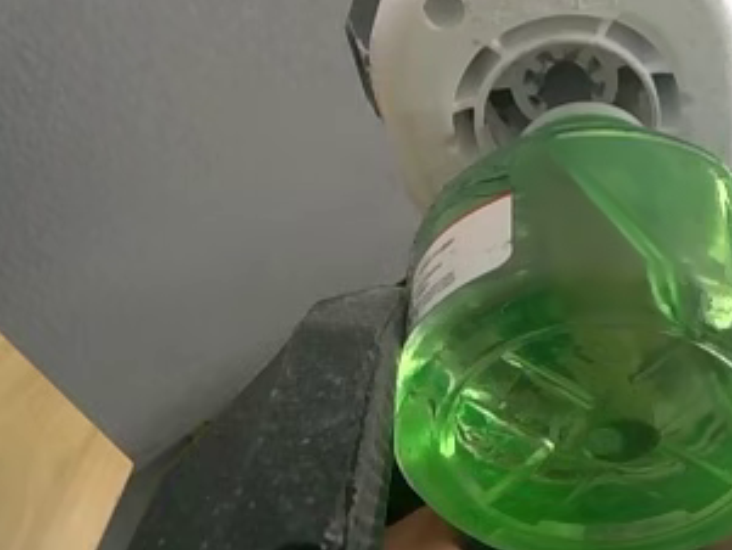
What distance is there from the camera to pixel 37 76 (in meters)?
0.733

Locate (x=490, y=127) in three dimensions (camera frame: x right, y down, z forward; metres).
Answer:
(0.017, -0.020, 0.131)

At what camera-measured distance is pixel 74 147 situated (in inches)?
30.21

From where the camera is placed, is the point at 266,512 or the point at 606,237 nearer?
the point at 266,512

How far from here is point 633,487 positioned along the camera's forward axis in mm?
92

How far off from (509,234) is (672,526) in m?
0.034

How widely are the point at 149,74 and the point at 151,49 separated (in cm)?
2.0

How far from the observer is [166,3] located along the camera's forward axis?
0.709 metres

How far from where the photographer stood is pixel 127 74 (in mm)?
739

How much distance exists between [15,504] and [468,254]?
1.440 ft

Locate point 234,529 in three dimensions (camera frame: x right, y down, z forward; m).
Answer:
(-0.008, 0.016, 0.063)

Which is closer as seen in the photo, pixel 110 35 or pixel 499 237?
pixel 499 237

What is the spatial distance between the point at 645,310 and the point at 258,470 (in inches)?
1.39

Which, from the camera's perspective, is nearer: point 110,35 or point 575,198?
point 575,198

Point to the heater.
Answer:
[565, 66]

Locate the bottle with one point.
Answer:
(606,358)

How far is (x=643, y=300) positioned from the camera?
80mm

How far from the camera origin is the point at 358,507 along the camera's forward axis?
0.216ft

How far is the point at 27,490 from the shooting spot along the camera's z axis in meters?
0.494
